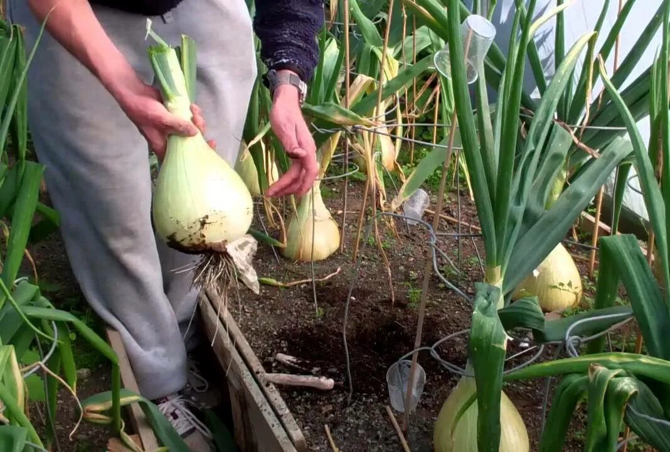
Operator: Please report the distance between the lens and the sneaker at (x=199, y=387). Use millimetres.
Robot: About 2384 millimetres.
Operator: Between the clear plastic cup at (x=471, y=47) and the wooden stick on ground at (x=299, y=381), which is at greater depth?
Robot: The wooden stick on ground.
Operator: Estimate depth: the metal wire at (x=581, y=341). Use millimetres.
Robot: About 1680 millimetres.
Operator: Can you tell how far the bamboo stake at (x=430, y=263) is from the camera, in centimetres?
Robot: About 184.8 centimetres.
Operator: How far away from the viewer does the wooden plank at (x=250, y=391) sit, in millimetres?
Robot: About 2094 millimetres.
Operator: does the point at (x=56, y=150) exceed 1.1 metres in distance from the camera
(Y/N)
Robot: Y.
